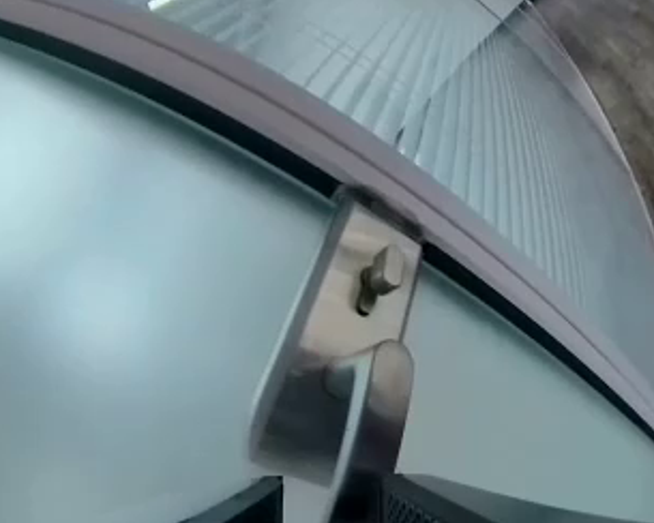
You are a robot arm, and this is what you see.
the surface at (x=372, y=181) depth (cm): 22.9
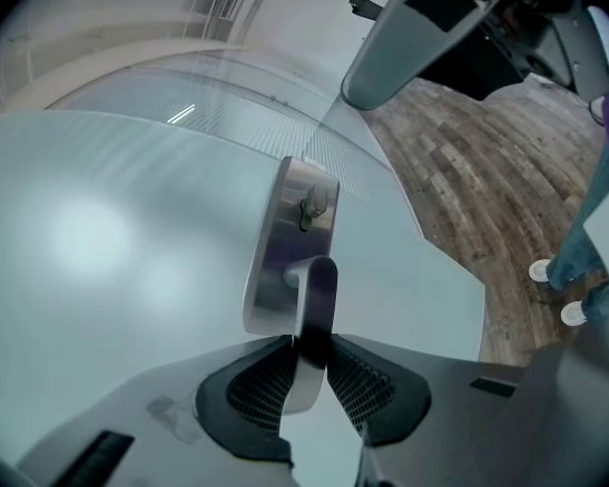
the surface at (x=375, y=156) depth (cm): 134.9
